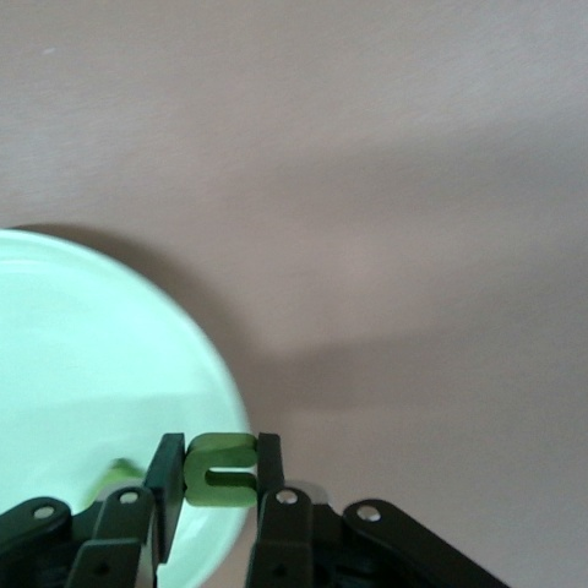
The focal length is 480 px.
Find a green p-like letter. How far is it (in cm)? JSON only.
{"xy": [216, 453], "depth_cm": 15.1}
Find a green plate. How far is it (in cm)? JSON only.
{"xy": [20, 361], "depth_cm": 21.8}
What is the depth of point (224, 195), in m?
0.199
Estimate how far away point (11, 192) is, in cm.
20.3
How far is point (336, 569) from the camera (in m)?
0.107
